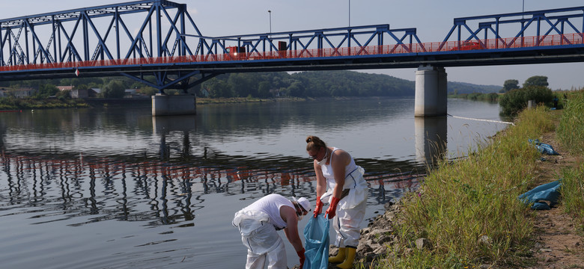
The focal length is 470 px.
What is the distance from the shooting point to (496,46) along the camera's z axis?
44.8 metres

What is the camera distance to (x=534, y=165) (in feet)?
34.0

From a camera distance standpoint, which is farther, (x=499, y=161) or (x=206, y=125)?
(x=206, y=125)

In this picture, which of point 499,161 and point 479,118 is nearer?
point 499,161

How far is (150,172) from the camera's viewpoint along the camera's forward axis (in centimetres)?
1653

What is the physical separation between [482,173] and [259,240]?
4998 millimetres

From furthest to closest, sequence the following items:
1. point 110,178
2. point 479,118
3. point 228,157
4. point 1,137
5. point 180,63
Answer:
point 180,63, point 479,118, point 1,137, point 228,157, point 110,178

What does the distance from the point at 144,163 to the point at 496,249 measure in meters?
15.7

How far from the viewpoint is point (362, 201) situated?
6.11 meters

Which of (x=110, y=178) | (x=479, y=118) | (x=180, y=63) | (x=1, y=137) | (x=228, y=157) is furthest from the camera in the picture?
(x=180, y=63)

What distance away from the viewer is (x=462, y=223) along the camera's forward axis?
5.82 metres

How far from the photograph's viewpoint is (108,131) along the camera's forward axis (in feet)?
118

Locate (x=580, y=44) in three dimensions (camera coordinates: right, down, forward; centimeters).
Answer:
(2530, -791, 4116)

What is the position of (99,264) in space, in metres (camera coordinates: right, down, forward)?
(-3.02, 2.04, 7.35)

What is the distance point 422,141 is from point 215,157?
39.0ft

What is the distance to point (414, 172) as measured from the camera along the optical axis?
51.3 feet

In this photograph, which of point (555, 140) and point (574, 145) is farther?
point (555, 140)

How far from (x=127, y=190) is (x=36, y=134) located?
2567 centimetres

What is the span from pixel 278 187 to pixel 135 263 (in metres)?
6.36

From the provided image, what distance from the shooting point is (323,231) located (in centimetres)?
606

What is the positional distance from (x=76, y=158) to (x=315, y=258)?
1768 cm

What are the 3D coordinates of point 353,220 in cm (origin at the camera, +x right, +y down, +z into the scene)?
(81, 114, 619)

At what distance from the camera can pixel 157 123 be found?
4684 cm
